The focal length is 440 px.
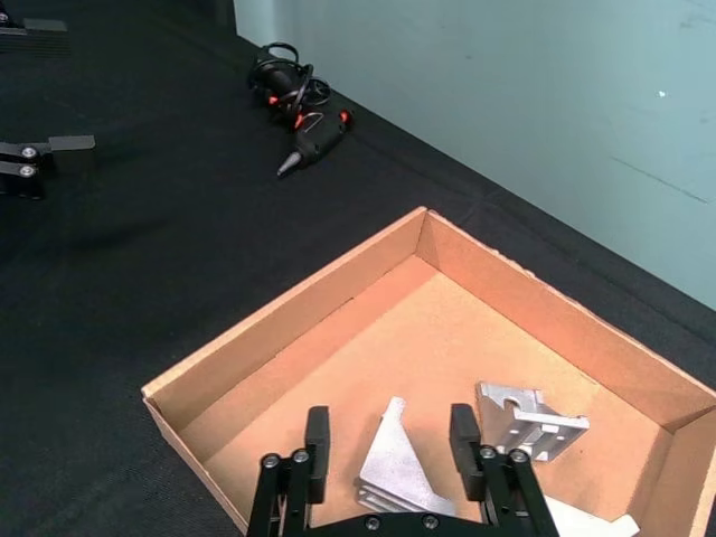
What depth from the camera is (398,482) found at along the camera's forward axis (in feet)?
0.568

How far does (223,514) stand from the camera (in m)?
0.190

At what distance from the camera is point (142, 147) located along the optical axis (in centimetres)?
36.5

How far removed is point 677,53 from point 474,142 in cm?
28.5

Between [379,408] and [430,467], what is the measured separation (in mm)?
38

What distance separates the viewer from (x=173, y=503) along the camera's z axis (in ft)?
0.625

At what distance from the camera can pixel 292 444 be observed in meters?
0.214

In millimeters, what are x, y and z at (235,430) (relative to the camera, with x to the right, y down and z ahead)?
(-59, 79, 215)

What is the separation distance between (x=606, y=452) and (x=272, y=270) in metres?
0.221

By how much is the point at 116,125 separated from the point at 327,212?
20.8cm

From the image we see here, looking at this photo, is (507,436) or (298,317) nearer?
(507,436)

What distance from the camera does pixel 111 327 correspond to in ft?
0.808

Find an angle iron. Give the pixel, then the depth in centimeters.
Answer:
(394,468), 17.7 centimeters

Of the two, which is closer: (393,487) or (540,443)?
(393,487)

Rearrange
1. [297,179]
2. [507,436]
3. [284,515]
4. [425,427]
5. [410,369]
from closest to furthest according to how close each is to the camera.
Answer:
[284,515], [507,436], [425,427], [410,369], [297,179]

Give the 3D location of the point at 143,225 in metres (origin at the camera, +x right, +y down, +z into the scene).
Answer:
(-0.148, -0.030, 0.304)

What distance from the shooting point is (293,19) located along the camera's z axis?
0.872 meters

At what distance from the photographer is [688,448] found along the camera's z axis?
0.219 metres
